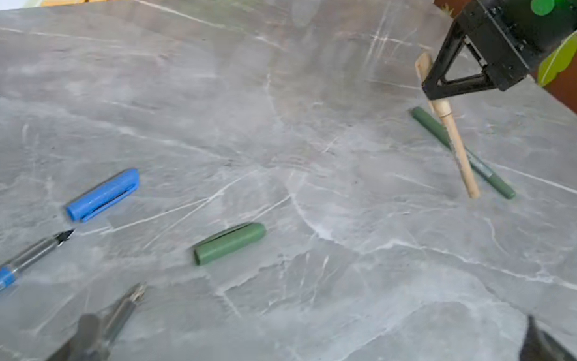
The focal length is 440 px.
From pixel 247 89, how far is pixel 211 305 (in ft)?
0.758

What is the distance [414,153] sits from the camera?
1.556 feet

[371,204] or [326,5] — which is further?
[326,5]

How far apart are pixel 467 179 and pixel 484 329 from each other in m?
0.121

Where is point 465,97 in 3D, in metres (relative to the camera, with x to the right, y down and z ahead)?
(0.236, -0.105, 0.566)

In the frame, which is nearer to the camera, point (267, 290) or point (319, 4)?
point (267, 290)

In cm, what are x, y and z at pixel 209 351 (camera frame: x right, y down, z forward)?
(-5.1, 10.2, 31.0)

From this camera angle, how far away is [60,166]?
36.8 cm

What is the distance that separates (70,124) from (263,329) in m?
0.237

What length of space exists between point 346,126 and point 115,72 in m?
0.248

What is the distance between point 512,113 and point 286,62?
1.022ft

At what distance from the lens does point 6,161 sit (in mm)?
359

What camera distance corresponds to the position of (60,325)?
299mm

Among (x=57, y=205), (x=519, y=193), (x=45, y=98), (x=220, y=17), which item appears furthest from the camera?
(x=220, y=17)

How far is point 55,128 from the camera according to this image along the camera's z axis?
38.9 centimetres

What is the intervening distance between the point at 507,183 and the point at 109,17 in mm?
484

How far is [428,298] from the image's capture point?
371 mm

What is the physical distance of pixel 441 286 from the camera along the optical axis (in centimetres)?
38.0

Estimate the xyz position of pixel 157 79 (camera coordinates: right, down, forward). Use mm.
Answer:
(-136, -100, 454)

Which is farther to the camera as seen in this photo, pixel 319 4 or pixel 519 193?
pixel 319 4

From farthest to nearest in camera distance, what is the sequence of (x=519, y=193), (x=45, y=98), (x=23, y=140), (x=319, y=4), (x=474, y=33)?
(x=319, y=4), (x=519, y=193), (x=45, y=98), (x=23, y=140), (x=474, y=33)

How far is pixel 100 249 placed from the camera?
335 mm

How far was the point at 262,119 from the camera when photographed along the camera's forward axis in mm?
453
